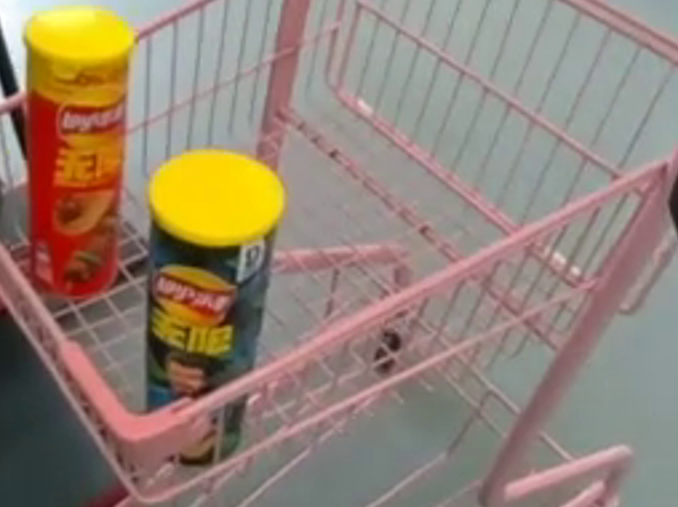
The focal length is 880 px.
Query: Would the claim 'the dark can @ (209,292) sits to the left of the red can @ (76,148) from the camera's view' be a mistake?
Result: yes
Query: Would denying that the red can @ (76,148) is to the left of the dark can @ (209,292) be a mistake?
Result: yes
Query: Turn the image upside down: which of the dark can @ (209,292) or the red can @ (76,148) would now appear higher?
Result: the dark can
